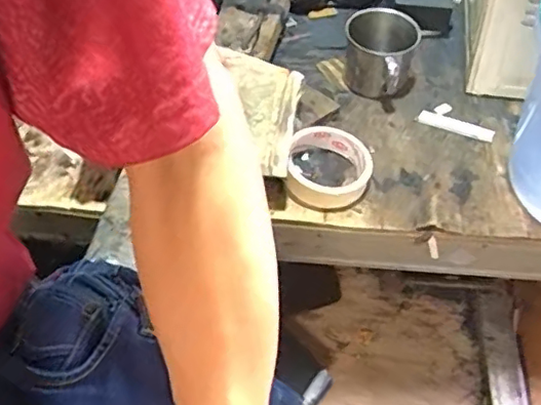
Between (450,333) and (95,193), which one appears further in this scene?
(450,333)

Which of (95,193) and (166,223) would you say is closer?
(166,223)

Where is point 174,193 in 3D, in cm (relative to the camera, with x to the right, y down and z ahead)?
(-4.9, -0.5, 30.8)

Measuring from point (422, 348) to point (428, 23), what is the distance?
2.811ft

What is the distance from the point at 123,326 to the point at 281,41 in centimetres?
46.1

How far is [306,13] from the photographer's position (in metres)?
0.806

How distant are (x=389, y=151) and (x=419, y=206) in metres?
0.081

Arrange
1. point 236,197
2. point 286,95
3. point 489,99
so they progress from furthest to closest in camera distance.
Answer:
point 489,99, point 286,95, point 236,197

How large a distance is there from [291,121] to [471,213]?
0.661ft

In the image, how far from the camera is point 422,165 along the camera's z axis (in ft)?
2.083

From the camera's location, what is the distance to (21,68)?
0.241 m

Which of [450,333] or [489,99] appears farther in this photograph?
[450,333]

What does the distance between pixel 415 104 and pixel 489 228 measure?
0.189m

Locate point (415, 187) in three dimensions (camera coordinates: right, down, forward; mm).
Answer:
(151, -16, 615)

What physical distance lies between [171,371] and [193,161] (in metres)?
0.131

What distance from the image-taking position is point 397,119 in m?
0.681

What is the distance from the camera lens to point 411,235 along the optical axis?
59.2cm

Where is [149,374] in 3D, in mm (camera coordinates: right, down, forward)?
(-84, 120, 432)

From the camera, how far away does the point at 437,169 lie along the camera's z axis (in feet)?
2.062

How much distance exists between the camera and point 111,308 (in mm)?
443

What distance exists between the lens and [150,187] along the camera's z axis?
320 mm

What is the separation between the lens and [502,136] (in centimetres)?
65.6

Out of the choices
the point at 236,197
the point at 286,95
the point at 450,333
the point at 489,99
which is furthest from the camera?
the point at 450,333
